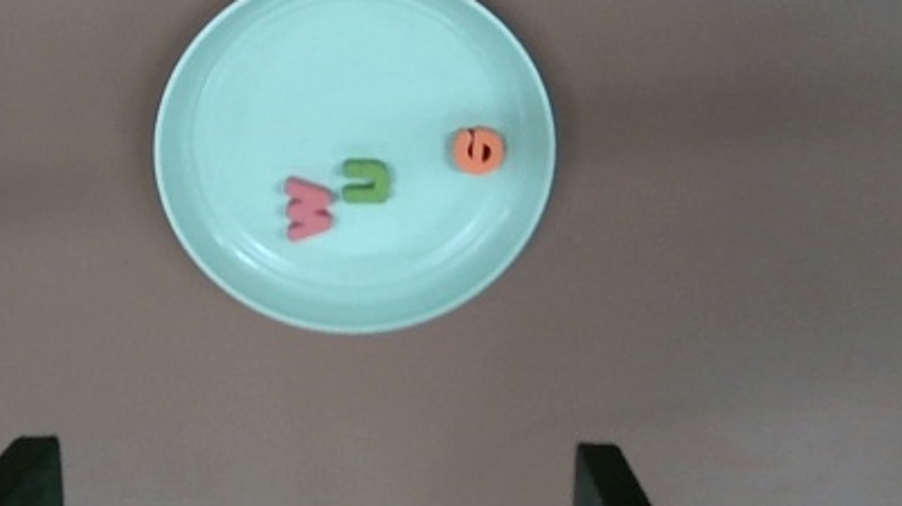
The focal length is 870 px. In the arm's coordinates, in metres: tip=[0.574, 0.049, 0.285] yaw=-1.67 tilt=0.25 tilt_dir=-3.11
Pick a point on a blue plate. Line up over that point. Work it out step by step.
Blue plate: at (336, 64)
Spot straight below the gripper: (336, 60)
Offset right in the picture ≈ 0.000 m
Offset up in the picture ≈ -0.002 m
Picture right, in the arm's axes = (cos(yaw), sin(yaw)) = (cos(-1.67), sin(-1.67)) = (-0.099, -0.995)
Picture up, in the arm's axes = (-sin(yaw), cos(yaw)) = (0.995, -0.099)
Move = offset right × picture right + offset up × picture up = 0.000 × (-0.099, -0.995) + (-0.002) × (0.995, -0.099) = (-0.002, 0.000) m
New position = tip + move = (0.574, 0.049) + (-0.002, 0.000) = (0.572, 0.049) m
Distance to move = √((-0.002)² + 0.000²) = 0.002 m
Lined up to begin with (within 0.02 m)? 0.002 < 0.02, so yes
